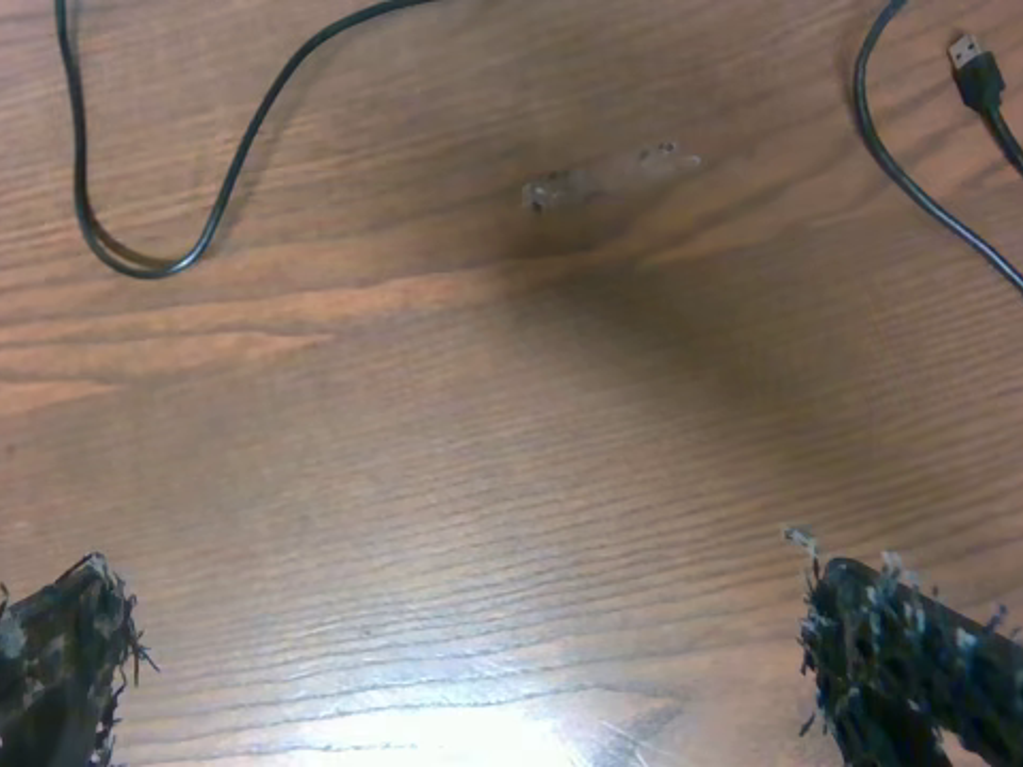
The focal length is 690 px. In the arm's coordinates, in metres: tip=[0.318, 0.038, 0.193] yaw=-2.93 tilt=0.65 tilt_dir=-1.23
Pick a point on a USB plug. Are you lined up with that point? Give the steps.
USB plug: pixel (977, 77)
Spot straight below the gripper: (498, 565)
Gap right in the picture ≈ 0.211 m
Gap up in the picture ≈ 0.208 m
Picture right, in the arm's axes = (cos(yaw), sin(yaw)) = (cos(-2.93), sin(-2.93)) = (-0.978, -0.210)
Picture up, in the arm's axes = (-sin(yaw), cos(yaw)) = (0.210, -0.978)
Move = gap right * picture right + gap up * picture up = 0.211 * (-0.978, -0.210) + 0.208 * (0.210, -0.978) = (-0.163, -0.248) m
Target = tip + move = (0.318, 0.038) + (-0.163, -0.248) = (0.155, -0.210) m
Distance to move = sqrt((-0.163)^2 + (-0.248)^2) = 0.297 m
Lined up (within 0.02 m)? 0.297 >= 0.02, so no
